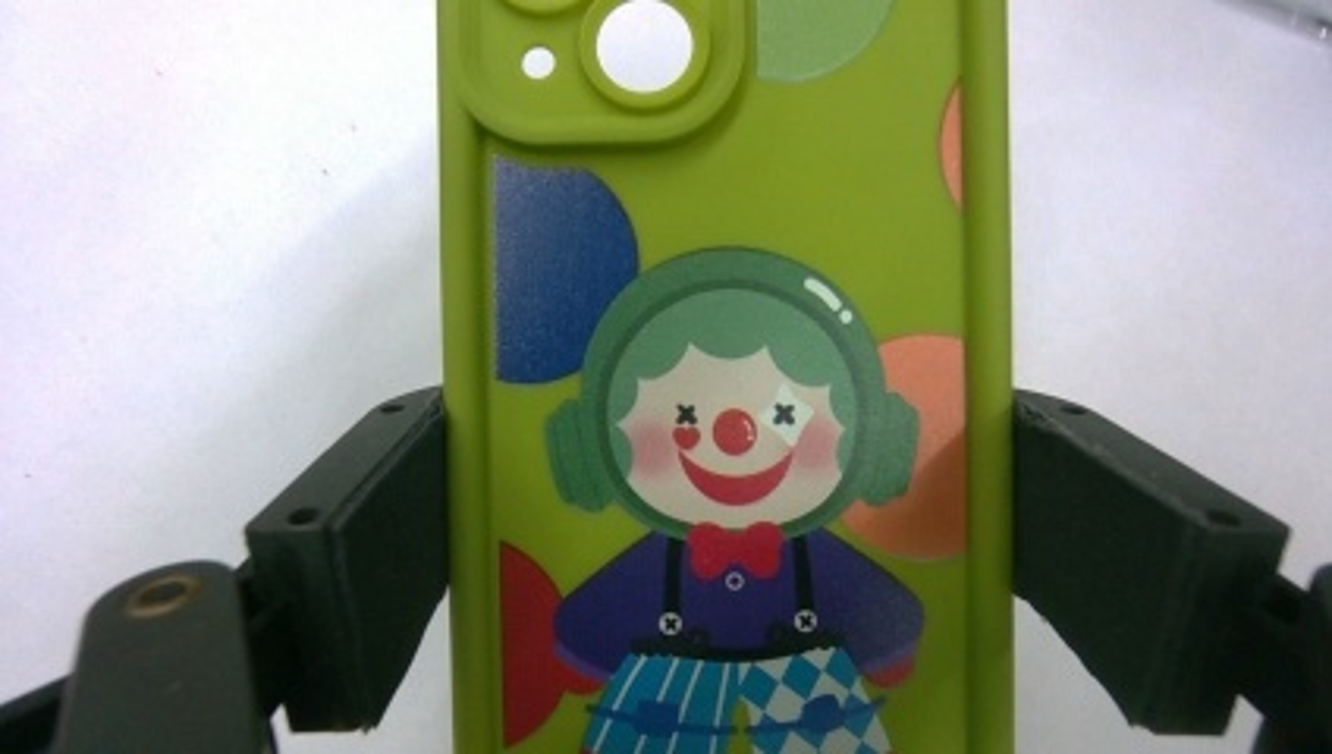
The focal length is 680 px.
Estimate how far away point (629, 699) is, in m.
0.08
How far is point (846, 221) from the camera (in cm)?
8.1
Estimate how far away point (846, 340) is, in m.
0.08
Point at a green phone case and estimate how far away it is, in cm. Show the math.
Location: (727, 384)
Edges: (447, 377), (1009, 377)
Span in the image = 1009 - 447 = 562 px
Actual span ≈ 6.8 cm
Depth = focal length × actual span / span in the image = 680 × 6.8 / 562 = 8.2 cm
